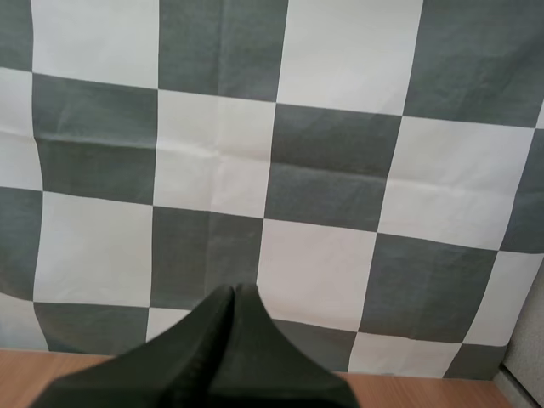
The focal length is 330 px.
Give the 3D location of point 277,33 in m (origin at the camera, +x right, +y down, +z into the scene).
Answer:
(0.004, -0.203, 0.382)

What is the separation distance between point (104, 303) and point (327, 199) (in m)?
0.355

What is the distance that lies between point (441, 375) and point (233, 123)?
497 millimetres

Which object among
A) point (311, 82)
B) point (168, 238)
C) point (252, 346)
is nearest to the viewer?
point (252, 346)

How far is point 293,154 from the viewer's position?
1.392 ft

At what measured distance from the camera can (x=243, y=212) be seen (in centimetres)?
45.1

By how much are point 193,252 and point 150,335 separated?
145 millimetres

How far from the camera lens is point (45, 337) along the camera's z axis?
1.569ft

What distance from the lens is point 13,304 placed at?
475 mm

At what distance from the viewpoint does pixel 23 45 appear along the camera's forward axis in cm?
39.7

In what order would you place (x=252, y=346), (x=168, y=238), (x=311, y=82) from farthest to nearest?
(x=168, y=238) > (x=311, y=82) > (x=252, y=346)

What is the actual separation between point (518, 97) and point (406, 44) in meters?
0.149

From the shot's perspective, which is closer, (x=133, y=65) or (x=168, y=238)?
(x=133, y=65)

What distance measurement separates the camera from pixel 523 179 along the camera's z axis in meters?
0.408

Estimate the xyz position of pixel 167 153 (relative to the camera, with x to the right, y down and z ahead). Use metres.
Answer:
(-0.140, -0.071, 0.433)

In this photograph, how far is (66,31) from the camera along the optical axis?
1.293ft

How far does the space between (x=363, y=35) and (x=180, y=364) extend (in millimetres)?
410

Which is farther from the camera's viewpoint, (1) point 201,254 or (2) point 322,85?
(1) point 201,254

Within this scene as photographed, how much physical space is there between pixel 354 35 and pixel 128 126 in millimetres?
299

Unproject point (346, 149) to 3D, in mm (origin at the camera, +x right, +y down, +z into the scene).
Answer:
(91, -74, 416)

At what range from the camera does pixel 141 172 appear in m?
0.439

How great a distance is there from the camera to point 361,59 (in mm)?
385

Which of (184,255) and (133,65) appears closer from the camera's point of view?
(133,65)
